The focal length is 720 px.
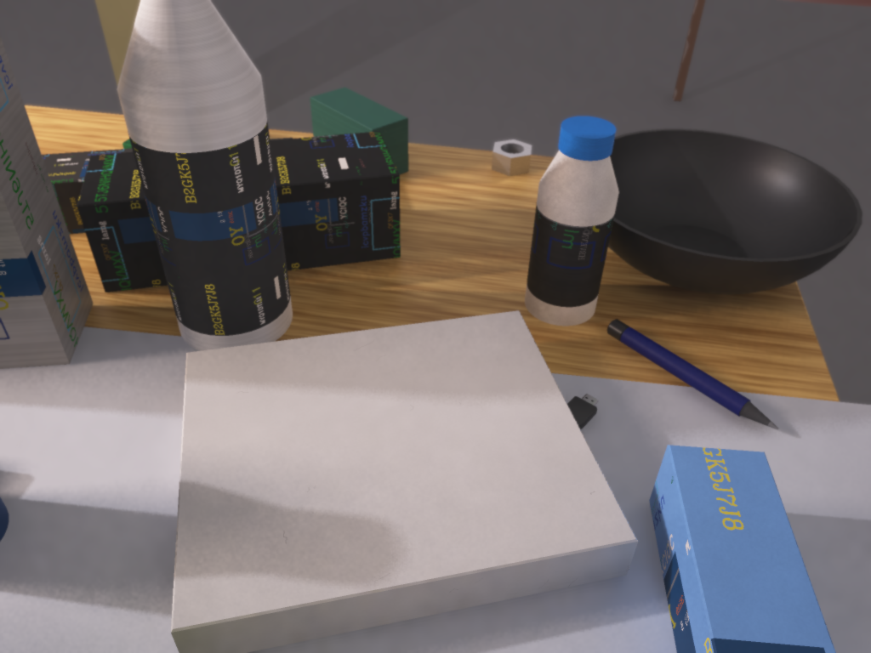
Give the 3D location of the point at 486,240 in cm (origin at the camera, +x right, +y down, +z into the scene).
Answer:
(3.8, -6.4, 53.5)

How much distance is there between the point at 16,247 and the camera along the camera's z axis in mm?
368

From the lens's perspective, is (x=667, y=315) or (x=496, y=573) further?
(x=667, y=315)

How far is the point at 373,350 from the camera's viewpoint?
394 millimetres

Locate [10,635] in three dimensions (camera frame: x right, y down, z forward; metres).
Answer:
(-0.172, 0.125, 0.294)

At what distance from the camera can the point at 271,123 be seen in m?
2.71

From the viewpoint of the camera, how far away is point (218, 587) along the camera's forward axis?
28.3 cm

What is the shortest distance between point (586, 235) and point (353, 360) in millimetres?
151

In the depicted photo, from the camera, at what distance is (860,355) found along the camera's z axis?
5.715 ft

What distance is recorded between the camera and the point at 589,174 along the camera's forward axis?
1.310 ft

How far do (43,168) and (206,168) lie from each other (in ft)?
0.38

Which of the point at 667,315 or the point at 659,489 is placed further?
the point at 667,315

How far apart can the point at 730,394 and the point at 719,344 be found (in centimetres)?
5.7

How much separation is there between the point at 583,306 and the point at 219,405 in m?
0.23

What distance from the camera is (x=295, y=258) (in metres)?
0.49

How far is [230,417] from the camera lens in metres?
0.35

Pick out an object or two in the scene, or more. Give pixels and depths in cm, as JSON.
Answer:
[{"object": "nut", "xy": [511, 157], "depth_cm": 60.3}, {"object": "box", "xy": [380, 484], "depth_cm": 32.4}]

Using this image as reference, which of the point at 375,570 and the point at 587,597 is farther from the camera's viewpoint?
the point at 587,597
